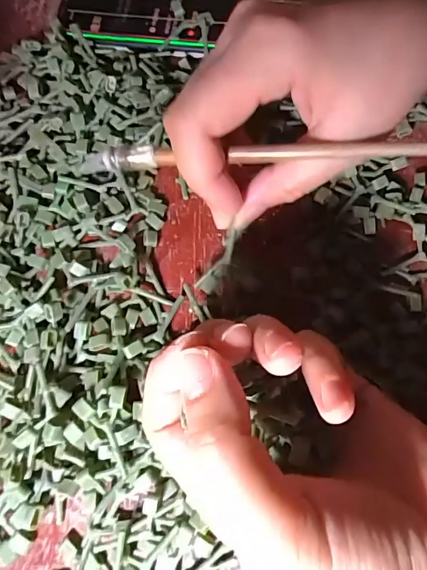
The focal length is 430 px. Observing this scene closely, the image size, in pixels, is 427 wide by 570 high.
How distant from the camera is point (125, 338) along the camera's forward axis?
0.228 meters

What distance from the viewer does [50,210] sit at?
24.6 centimetres

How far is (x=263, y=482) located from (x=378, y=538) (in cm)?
3.6

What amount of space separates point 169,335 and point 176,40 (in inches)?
6.98

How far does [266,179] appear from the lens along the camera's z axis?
18.1cm

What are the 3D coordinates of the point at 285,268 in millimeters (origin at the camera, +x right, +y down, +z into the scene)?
(40, -11, 225)

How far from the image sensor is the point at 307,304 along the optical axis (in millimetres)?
218

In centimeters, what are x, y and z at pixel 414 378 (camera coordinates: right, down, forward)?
(9.9, 4.4, 20.1)

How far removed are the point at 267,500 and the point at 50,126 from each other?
21.9 cm

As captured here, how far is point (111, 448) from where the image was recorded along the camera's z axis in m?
0.208

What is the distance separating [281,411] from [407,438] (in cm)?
4.7

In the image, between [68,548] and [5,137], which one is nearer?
[68,548]

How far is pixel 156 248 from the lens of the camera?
9.48 inches

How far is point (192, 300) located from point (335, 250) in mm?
79

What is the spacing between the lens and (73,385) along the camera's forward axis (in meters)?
0.225

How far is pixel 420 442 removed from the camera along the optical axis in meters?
0.148

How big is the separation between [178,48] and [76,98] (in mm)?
69

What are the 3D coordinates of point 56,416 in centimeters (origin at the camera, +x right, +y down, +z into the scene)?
(-6.6, 5.5, 21.2)

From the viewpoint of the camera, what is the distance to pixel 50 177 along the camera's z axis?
24.8 cm
